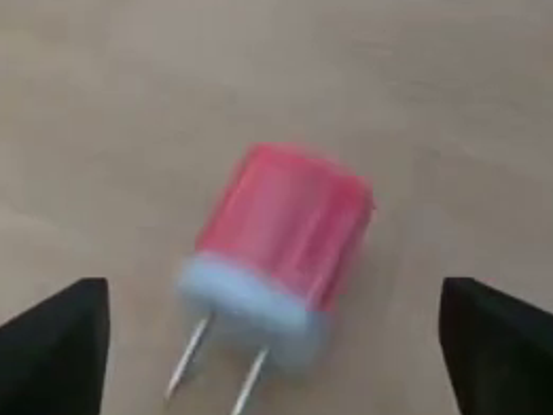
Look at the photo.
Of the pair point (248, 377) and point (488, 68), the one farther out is point (488, 68).
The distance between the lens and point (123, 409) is one hundred forty-three millimetres.
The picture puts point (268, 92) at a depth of one hundred eighty millimetres.
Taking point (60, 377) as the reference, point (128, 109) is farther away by ninety-five millimetres.
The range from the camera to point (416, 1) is one hundred ninety-seven millimetres.
